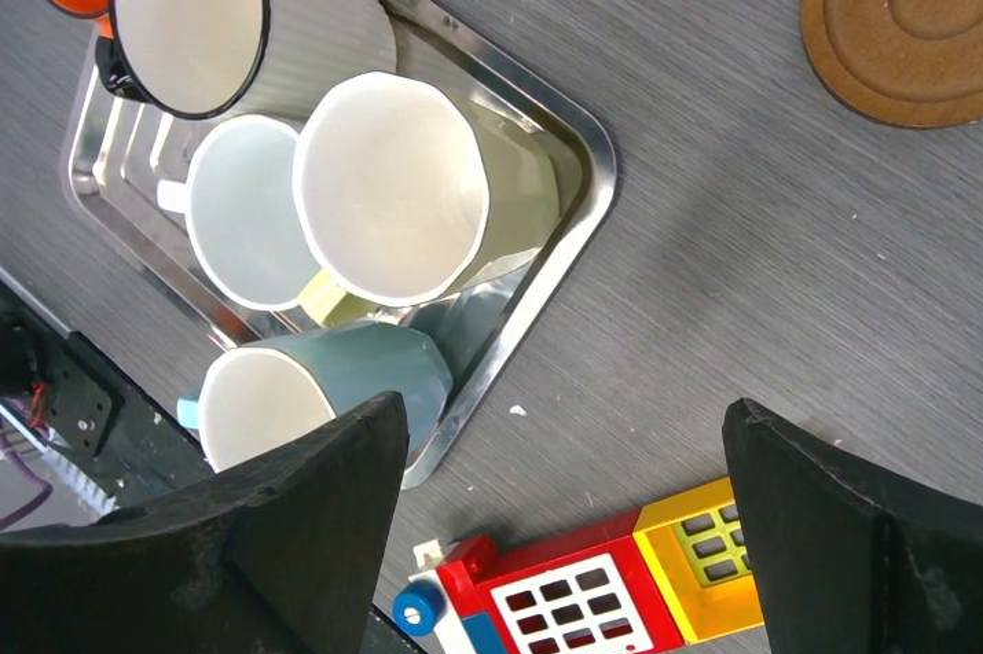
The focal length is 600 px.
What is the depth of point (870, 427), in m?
0.284
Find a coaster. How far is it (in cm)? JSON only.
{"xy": [928, 62], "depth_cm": 24.0}
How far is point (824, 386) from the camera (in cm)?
28.7
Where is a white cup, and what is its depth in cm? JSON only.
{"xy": [422, 177], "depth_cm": 25.3}
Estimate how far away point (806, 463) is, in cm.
9.8
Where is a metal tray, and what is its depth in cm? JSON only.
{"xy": [131, 144], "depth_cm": 40.2}
